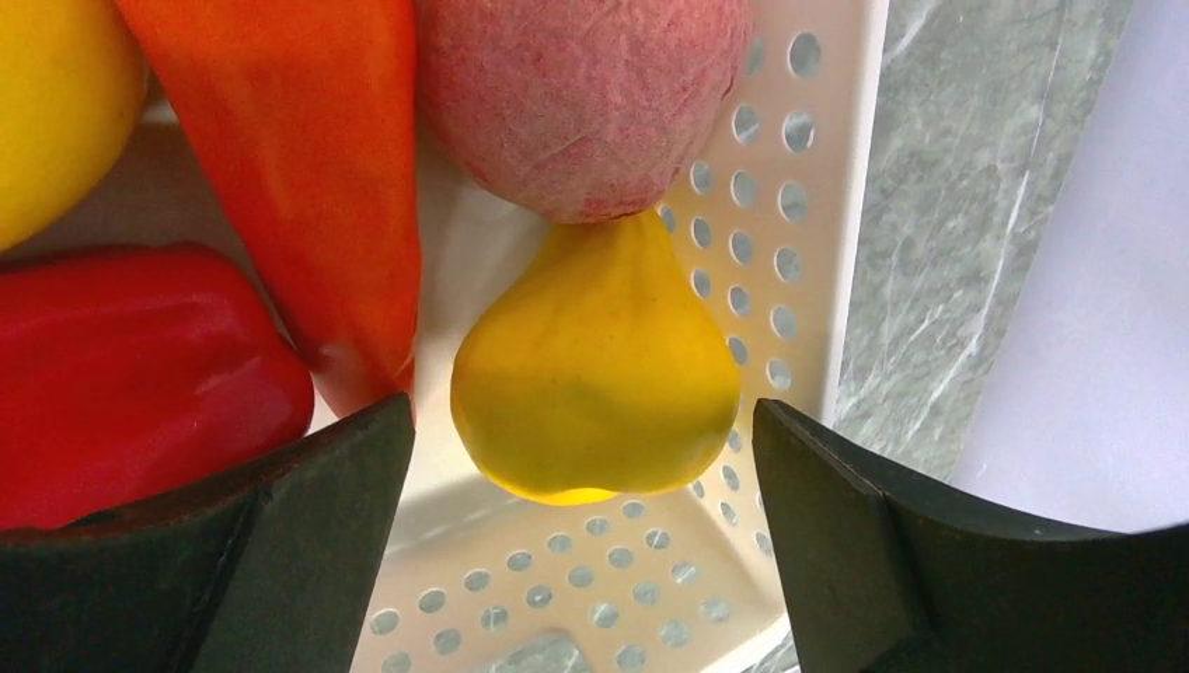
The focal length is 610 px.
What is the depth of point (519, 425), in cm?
13.9
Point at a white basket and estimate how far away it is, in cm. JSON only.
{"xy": [509, 571], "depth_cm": 19.8}
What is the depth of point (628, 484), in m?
0.147
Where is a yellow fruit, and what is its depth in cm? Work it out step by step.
Location: (596, 379)
Opposite edges: (462, 438), (704, 310)
Apparent span = √((704 - 462)² + (438 - 310)²) = 274 px
Real span ≈ 6.7 cm
Distance from the camera = focal length × real span / apparent span = 610 × 6.7 / 274 = 14.9 cm
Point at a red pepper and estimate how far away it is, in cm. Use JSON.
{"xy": [282, 73], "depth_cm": 9.0}
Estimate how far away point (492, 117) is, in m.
0.111
